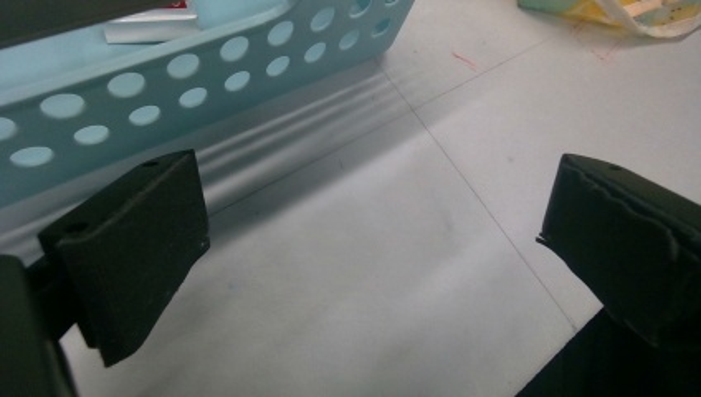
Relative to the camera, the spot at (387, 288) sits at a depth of 12.6cm.
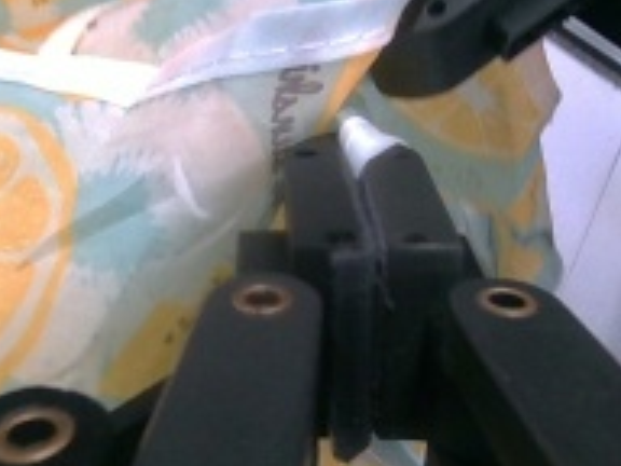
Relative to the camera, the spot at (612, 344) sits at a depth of 38.7cm.
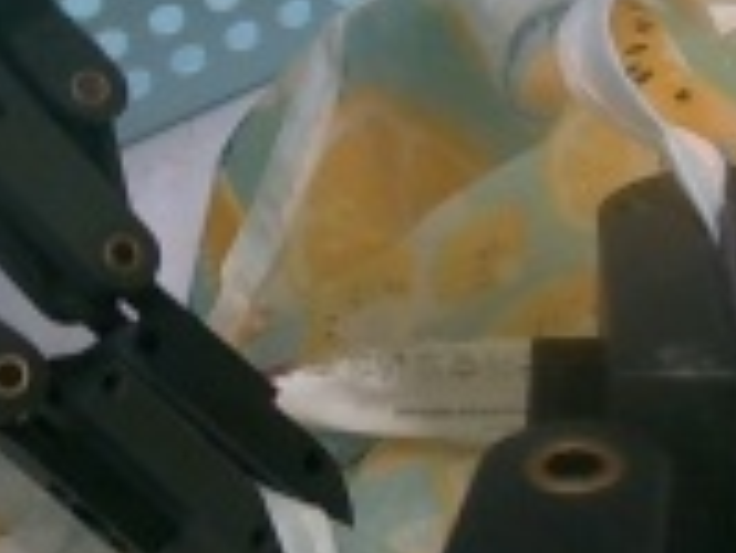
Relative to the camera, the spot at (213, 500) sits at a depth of 15.0cm.
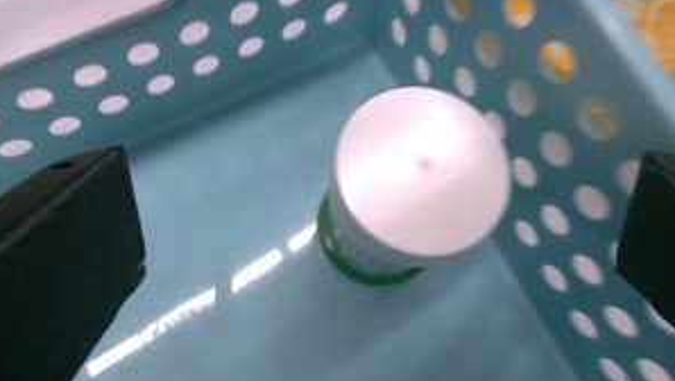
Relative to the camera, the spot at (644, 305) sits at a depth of 9.5cm.
